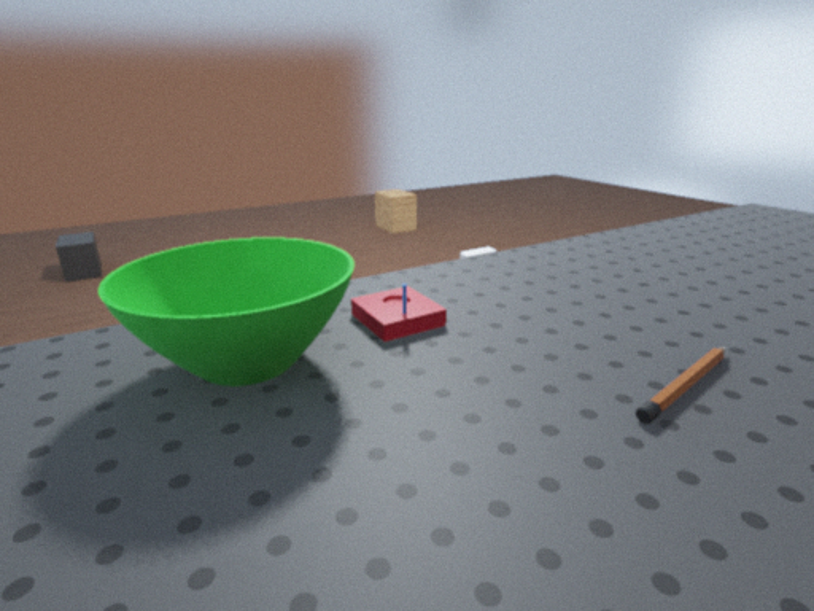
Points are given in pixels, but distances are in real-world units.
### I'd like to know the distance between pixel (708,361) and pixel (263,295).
34.2cm

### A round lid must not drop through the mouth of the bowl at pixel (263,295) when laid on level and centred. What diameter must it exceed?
16.0cm

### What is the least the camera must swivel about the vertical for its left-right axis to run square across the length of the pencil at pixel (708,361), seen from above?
49 degrees

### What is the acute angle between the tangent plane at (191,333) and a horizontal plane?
68 degrees

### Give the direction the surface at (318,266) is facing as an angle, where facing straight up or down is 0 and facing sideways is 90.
64 degrees

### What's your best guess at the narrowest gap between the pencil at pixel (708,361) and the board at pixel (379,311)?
17.2cm

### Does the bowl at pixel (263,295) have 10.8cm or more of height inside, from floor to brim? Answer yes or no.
No

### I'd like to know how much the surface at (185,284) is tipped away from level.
59 degrees

